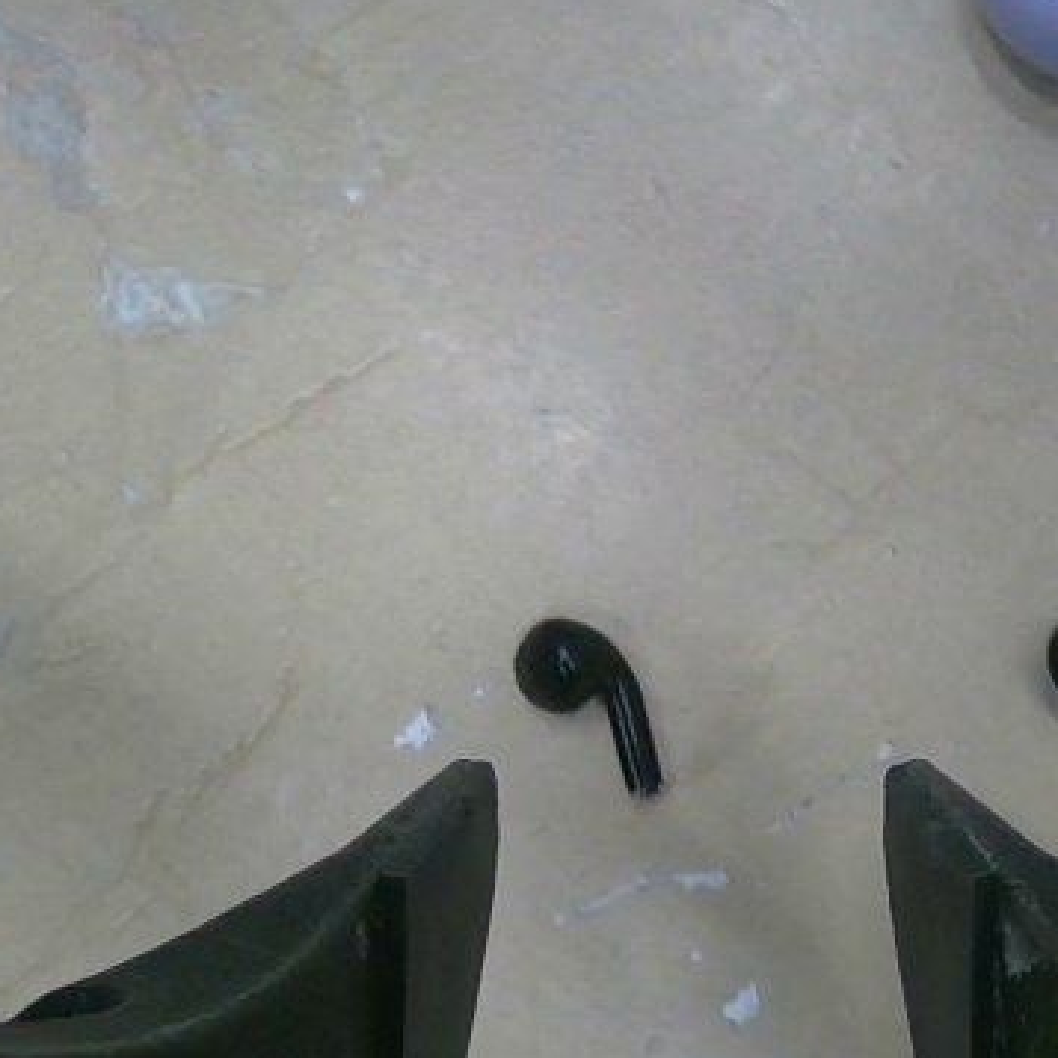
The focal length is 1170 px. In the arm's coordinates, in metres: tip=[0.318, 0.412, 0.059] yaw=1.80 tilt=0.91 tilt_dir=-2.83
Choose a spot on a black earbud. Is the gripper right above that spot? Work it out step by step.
Black earbud: pixel (570, 662)
Where the gripper would land: (718, 761)
Gap right in the image: about -0.022 m
Gap up in the image: about 0.015 m
Image right, in the arm's axes = (cos(yaw), sin(yaw)) = (cos(1.80), sin(1.80)) = (-0.227, 0.974)
Image up, in the arm's axes = (-sin(yaw), cos(yaw)) = (-0.974, -0.227)
Move = gap right * image right + gap up * image up = -0.022 * (-0.227, 0.974) + 0.015 * (-0.974, -0.227) = (-0.010, -0.025) m
Goal = tip + move = (0.318, 0.412) + (-0.010, -0.025) = (0.308, 0.387) m
Length of the move = sqrt((-0.010)^2 + (-0.025)^2) = 0.027 m
Lined up (within 0.02 m)? 0.027 >= 0.02, so no
